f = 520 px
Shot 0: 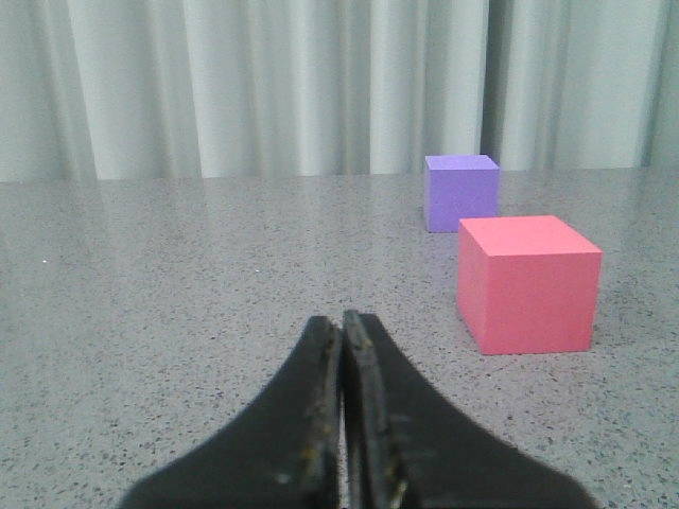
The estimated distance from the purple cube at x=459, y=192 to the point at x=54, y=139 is 56.6 cm.
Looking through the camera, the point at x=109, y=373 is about 28.5 cm away.
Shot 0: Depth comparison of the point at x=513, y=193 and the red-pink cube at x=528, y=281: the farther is the point at x=513, y=193.
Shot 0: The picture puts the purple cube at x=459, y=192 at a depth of 46.5 cm.
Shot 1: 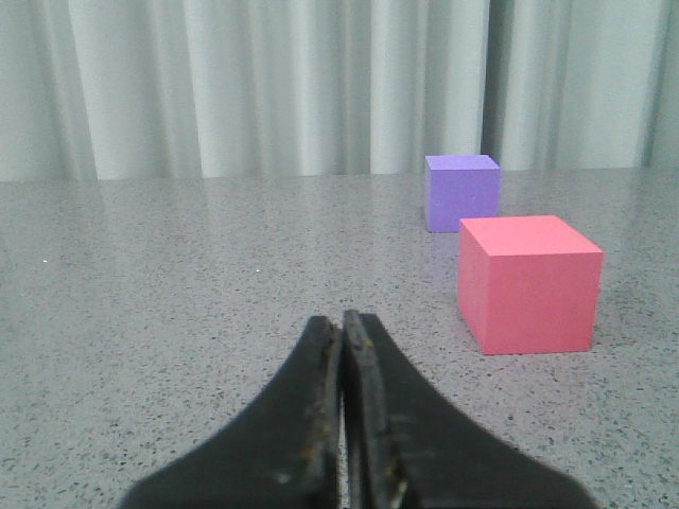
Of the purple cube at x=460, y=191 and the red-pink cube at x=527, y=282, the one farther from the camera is the purple cube.
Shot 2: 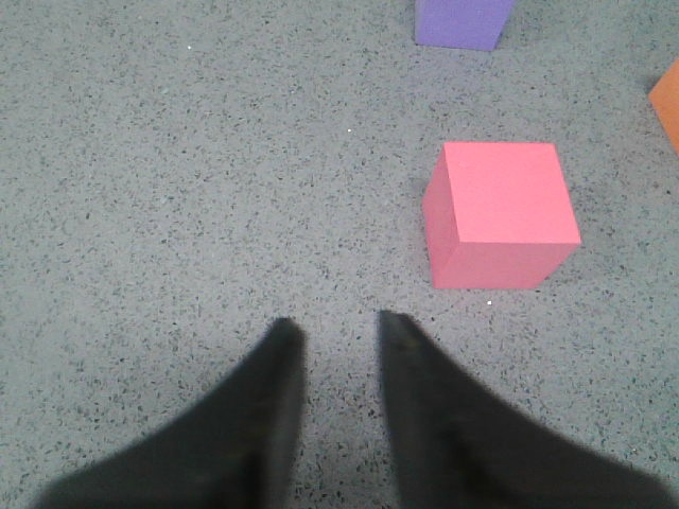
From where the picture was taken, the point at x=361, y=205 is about 32.4 cm away.
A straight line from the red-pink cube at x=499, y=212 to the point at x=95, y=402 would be 22.0 cm long.
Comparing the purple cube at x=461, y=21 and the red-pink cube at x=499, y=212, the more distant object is the purple cube.
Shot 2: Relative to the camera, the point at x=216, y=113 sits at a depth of 35.1 cm.
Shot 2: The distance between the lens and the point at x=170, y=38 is 38.2 cm.
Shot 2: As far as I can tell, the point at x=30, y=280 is 28.7 cm from the camera.
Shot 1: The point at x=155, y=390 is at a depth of 27.0 cm.
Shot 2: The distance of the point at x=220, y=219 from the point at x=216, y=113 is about 8.2 cm.
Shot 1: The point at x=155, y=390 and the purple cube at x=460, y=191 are 30.5 cm apart.
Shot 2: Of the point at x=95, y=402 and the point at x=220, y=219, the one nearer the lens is the point at x=95, y=402.
